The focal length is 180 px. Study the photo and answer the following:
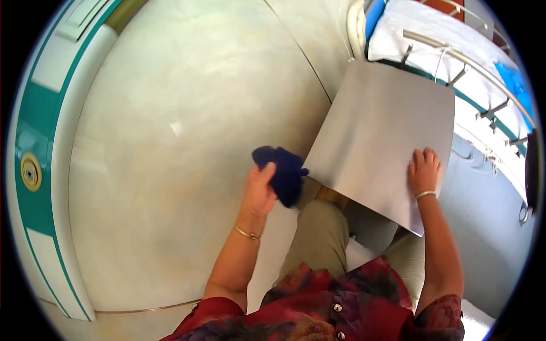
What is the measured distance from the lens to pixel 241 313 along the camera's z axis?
0.236m

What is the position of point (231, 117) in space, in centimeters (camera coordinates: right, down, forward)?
(-10.5, -14.0, 42.5)

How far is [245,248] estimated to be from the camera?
310mm

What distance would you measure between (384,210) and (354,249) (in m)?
0.538

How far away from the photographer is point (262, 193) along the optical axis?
31.5cm

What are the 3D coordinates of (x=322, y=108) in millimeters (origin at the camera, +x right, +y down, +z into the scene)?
(200, -259, 660)

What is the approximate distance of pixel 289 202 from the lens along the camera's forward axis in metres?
0.457

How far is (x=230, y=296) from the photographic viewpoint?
0.257 m

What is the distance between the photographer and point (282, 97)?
0.504 metres

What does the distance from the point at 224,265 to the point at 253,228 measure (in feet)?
0.313

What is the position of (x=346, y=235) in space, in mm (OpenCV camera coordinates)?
(219, 190, 469)

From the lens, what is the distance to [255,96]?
0.440m

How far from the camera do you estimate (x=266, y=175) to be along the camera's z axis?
31.7cm

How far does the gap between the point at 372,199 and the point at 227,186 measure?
2.536ft

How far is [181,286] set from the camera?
0.473 meters

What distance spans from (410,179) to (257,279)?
2.841 ft
